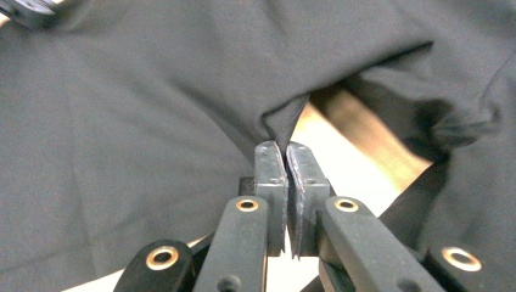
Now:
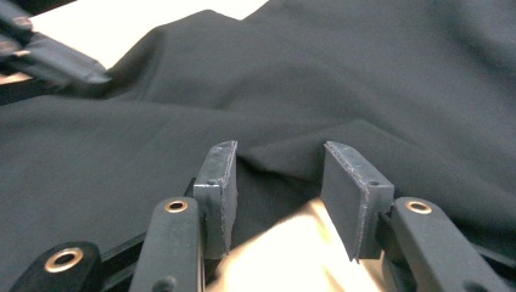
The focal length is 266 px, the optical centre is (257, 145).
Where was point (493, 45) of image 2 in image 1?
out of view
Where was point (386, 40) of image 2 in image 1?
out of view
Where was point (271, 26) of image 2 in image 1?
out of view
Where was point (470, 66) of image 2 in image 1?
out of view
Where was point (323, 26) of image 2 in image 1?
out of view
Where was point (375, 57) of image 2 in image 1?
out of view
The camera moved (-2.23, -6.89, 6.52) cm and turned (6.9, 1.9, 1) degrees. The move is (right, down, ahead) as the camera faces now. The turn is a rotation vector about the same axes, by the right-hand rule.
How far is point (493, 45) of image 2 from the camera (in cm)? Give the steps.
In image 1: out of view, so can't triangulate
Depth by eye ≈ 16.8 cm
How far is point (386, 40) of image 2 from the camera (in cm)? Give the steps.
In image 1: out of view, so can't triangulate
Depth by eye ≈ 18.7 cm
